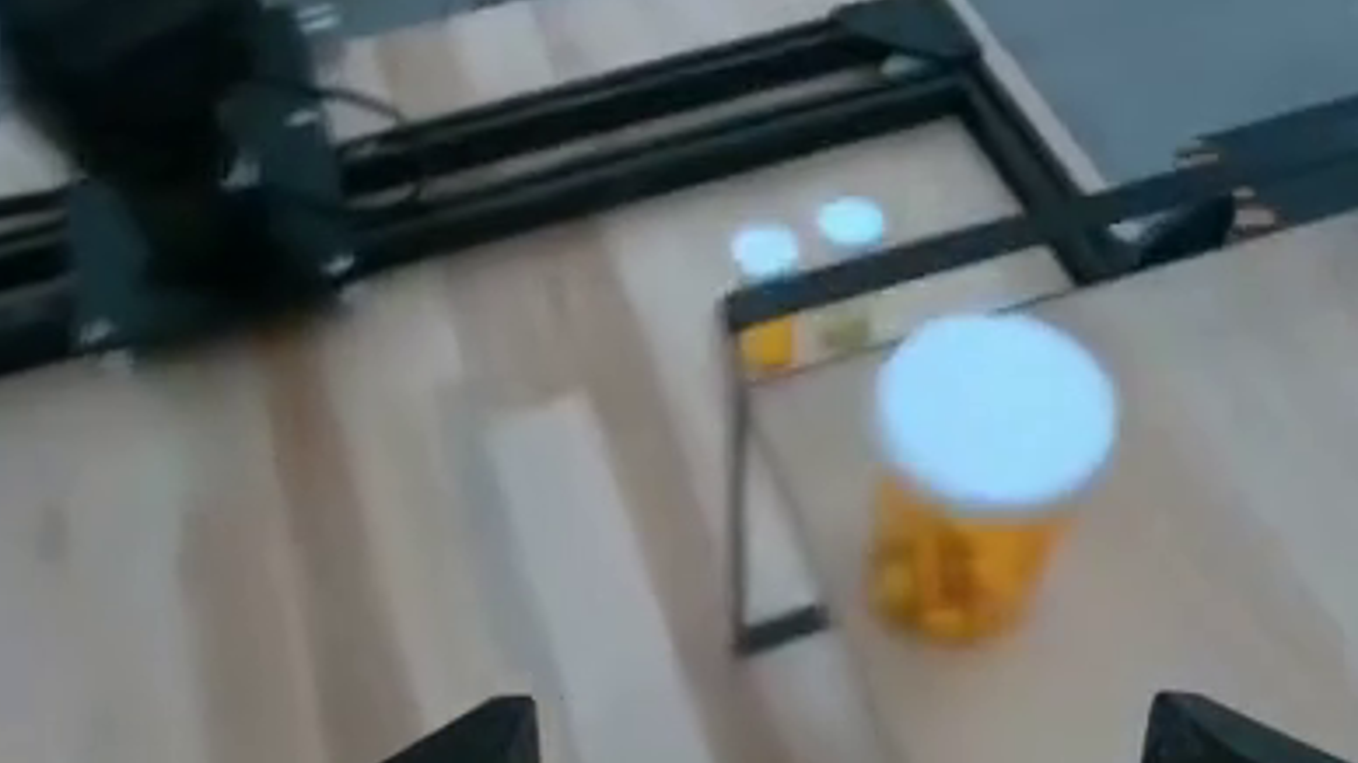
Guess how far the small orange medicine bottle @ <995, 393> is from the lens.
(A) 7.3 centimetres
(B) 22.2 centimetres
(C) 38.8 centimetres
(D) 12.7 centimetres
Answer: (B)
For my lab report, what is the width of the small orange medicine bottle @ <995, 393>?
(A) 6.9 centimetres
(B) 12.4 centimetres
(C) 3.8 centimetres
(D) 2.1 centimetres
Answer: (C)
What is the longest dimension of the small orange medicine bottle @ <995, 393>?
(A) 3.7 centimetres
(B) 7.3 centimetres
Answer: (B)
